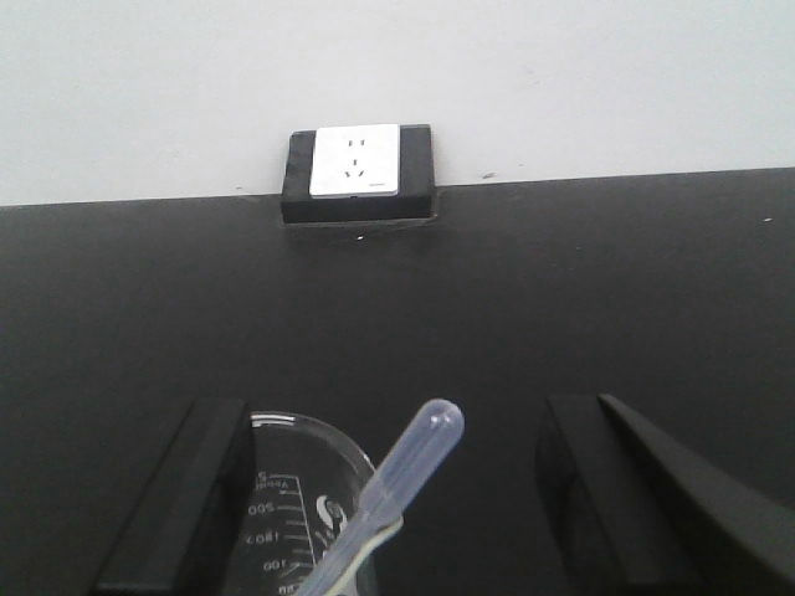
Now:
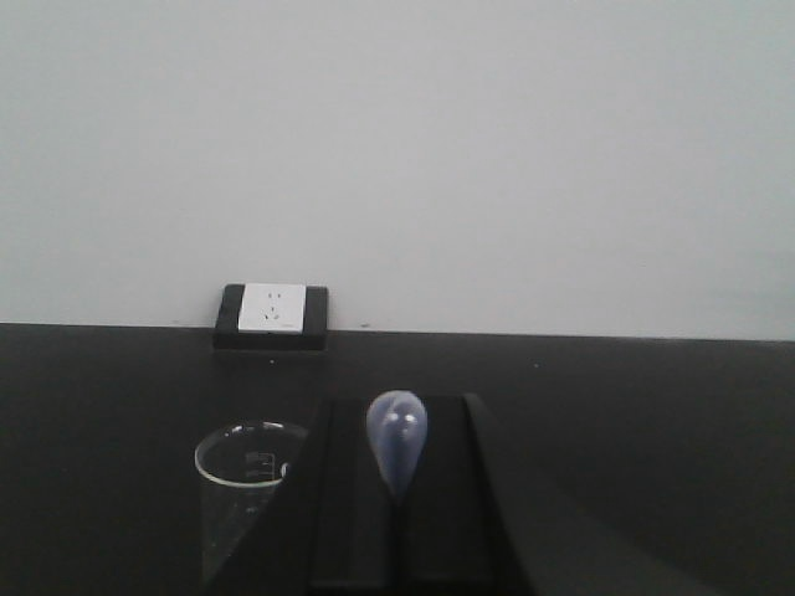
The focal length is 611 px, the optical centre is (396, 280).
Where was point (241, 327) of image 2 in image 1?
[315, 191]
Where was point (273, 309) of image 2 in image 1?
[356, 163]
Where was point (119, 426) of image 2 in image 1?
[145, 352]
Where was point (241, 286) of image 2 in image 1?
[311, 133]
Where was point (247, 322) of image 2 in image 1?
[322, 183]
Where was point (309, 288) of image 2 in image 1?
[405, 128]
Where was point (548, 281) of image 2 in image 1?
[778, 82]
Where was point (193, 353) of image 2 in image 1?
[256, 231]
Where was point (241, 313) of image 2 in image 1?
[313, 172]
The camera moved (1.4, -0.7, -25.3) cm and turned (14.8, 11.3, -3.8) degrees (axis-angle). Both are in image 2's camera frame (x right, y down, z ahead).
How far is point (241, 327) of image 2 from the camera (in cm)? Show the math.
Same point in image 1: (315, 191)
Lens distortion: small
Without the rotation = (315, 191) rotated by (-14.8, -11.3, 3.8) degrees = (189, 340)
Shift in x = 189 - 241 = -52 px
Pixels from centre = 189 - 396 = -207 px
Depth = (focal length * move right - pixels from centre * move ahead) / shift = (611 * 1.4 - (-207) * (-25.3)) / (-52) = (855.4 - 5237.1) / (-52) = -4381.7 / (-52) = 84.3 cm
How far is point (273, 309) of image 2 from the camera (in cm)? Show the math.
Same point in image 1: (356, 163)
Lens distortion: small
Without the rotation = (356, 163) rotated by (-14.8, -11.3, 3.8) degrees = (236, 315)
Shift in x = 236 - 273 = -37 px
Pixels from centre = 236 - 396 = -160 px
Depth = (focal length * move right - pixels from centre * move ahead) / shift = (611 * 1.4 - (-160) * (-25.3)) / (-37) = (855.4 - 4048) / (-37) = -3192.6 / (-37) = 86.3 cm
